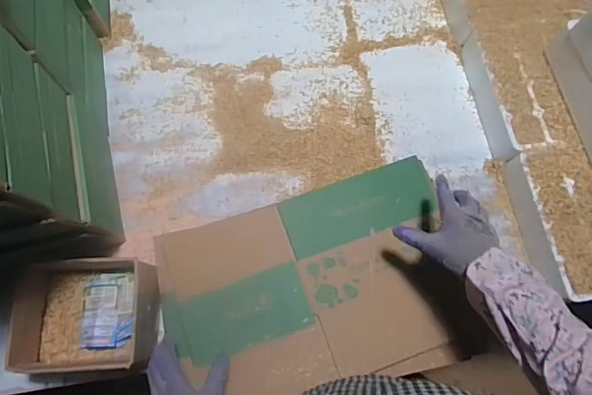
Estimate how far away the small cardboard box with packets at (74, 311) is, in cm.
63.1
